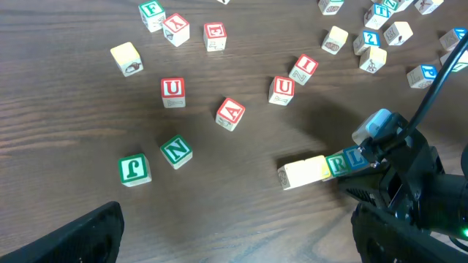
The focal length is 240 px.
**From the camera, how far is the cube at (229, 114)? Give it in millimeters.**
Seen from the camera, the cube at (229, 114) lies at a depth of 315 mm.

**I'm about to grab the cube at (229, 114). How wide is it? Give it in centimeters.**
Width-wise, the cube at (229, 114) comes in at 3.1 cm.

